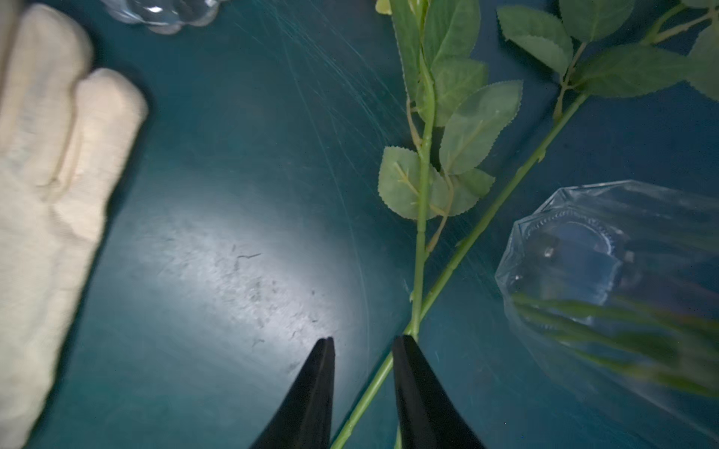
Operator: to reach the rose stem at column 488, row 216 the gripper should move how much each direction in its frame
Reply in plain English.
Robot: In gripper coordinates, the offset from the fingertips to the rose stem at column 488, row 216 is 84 millimeters to the right, 12 millimeters up and 86 millimeters forward.
